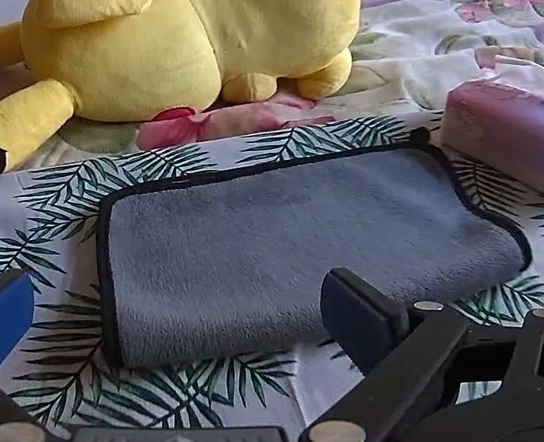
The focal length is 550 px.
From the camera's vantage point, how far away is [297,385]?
30.2cm

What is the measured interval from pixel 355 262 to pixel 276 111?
25.1 cm

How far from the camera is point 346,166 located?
1.470ft

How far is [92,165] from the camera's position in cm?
45.4

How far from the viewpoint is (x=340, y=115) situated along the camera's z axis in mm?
571

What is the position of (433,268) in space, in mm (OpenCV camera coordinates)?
(105, 32, 342)

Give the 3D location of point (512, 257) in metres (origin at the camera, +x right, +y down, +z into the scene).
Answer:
(0.163, 0.028, 0.342)

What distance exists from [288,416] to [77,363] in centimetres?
12.8

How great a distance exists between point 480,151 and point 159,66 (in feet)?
1.03

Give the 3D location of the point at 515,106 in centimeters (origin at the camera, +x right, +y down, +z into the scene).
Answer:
(21.6, -9.2, 43.2)

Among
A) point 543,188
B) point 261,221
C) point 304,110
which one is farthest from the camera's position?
point 304,110

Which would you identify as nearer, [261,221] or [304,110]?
[261,221]

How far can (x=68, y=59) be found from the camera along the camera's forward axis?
475 millimetres

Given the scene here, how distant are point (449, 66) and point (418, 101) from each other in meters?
0.11

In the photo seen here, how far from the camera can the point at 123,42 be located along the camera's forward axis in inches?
18.94

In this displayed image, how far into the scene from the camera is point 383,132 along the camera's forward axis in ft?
1.65

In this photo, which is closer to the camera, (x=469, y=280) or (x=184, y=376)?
(x=184, y=376)

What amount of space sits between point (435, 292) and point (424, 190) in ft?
0.37

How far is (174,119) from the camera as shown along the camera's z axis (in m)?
0.54

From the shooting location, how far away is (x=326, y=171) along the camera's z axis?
44.3cm

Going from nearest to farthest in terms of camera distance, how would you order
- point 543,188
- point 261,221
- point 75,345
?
1. point 75,345
2. point 261,221
3. point 543,188

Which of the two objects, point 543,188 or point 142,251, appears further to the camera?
point 543,188

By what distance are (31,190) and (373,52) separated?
0.46m
